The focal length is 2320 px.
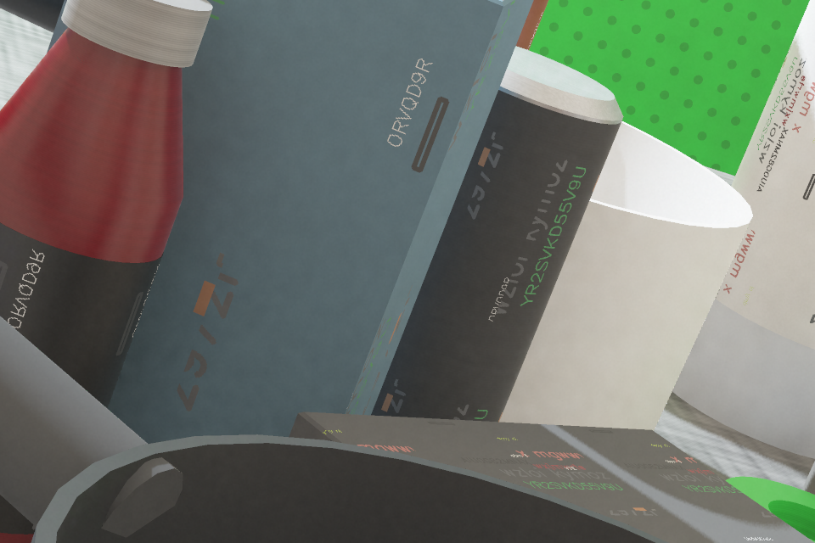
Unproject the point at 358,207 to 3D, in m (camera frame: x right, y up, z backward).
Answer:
(-0.011, 0.015, -0.526)

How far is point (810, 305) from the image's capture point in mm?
846

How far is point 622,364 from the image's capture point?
0.705 m

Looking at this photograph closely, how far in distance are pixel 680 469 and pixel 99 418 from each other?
23.5cm

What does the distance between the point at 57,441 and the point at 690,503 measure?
0.224 meters

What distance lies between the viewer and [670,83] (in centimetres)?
309.4

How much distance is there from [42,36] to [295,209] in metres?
0.548

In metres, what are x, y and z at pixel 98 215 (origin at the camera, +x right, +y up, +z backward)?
(-0.066, 0.012, -0.492)

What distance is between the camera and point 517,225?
0.598m

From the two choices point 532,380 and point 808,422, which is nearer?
point 532,380

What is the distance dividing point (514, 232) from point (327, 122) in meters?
0.091

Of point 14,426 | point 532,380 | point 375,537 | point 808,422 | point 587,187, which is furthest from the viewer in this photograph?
point 808,422

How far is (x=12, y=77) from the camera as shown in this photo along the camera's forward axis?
3.152 feet

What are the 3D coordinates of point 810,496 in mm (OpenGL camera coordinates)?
(130, -73, -748)

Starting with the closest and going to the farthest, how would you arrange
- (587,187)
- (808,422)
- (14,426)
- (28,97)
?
1. (14,426)
2. (28,97)
3. (587,187)
4. (808,422)

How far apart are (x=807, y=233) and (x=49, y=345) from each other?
410 mm

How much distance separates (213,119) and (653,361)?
0.231 metres

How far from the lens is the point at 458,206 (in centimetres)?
59.7

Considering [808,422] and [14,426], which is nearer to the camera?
[14,426]

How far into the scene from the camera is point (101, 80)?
19.31 inches

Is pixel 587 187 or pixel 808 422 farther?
pixel 808 422

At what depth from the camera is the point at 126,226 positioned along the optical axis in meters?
0.496

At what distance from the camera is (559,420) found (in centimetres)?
70.1
